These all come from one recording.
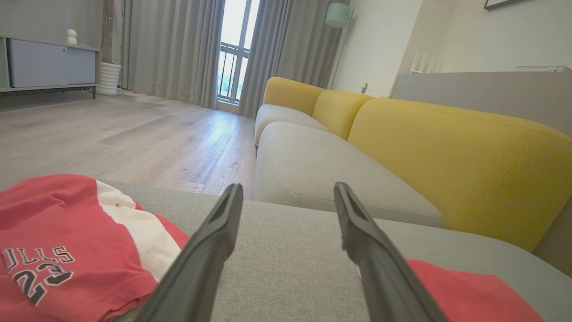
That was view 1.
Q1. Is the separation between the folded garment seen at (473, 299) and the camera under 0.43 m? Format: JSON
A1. {"answer": true}

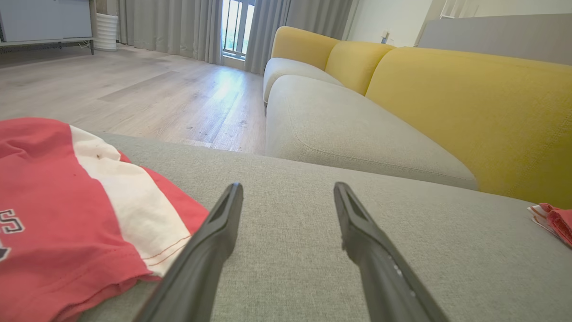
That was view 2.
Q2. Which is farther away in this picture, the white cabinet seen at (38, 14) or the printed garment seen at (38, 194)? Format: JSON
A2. {"answer": "white cabinet"}

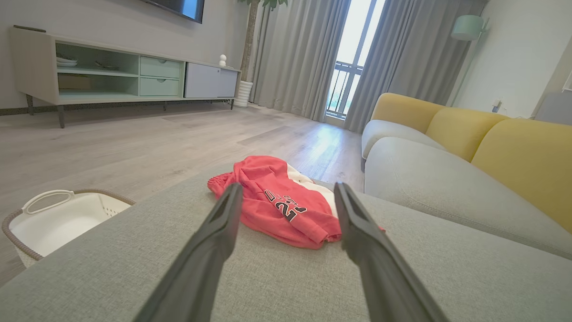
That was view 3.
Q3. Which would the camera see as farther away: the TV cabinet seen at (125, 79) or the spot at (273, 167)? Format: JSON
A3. {"answer": "TV cabinet seen at (125, 79)"}

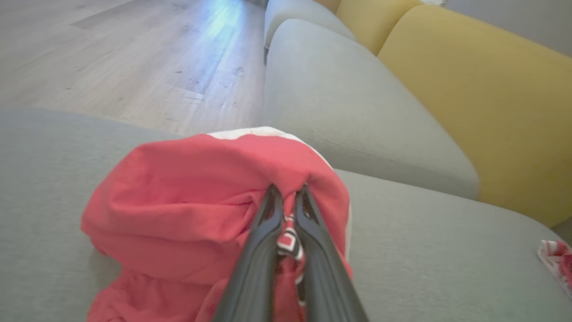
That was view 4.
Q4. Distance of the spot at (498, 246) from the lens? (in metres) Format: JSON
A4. {"answer_m": 0.3}

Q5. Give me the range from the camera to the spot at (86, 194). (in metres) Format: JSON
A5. {"answer_m": 0.2}

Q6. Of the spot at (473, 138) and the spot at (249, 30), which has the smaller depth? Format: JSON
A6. {"answer": "spot at (473, 138)"}

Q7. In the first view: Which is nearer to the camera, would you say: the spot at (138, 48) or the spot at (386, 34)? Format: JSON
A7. {"answer": "spot at (386, 34)"}

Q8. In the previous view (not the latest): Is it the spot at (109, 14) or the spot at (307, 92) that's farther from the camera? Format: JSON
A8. {"answer": "spot at (307, 92)"}

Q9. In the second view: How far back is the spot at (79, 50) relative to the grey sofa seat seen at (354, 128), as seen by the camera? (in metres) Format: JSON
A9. {"answer_m": 1.7}

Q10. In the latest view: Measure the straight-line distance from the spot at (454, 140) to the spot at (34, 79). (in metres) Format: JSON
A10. {"answer_m": 1.5}

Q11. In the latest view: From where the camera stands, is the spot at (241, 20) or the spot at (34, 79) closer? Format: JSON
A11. {"answer": "spot at (34, 79)"}

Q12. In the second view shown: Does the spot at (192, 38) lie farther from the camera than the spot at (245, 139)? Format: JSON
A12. {"answer": true}

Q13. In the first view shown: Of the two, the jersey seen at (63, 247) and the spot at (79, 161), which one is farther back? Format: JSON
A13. {"answer": "spot at (79, 161)"}

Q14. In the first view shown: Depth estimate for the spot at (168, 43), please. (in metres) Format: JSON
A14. {"answer_m": 3.2}

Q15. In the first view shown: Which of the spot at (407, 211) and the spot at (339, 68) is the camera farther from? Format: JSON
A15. {"answer": "spot at (339, 68)"}

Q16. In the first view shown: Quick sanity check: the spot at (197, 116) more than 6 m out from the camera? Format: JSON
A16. {"answer": false}

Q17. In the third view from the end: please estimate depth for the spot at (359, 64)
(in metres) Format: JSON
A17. {"answer_m": 1.7}

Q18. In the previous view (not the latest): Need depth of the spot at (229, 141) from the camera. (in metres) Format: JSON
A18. {"answer_m": 1.8}

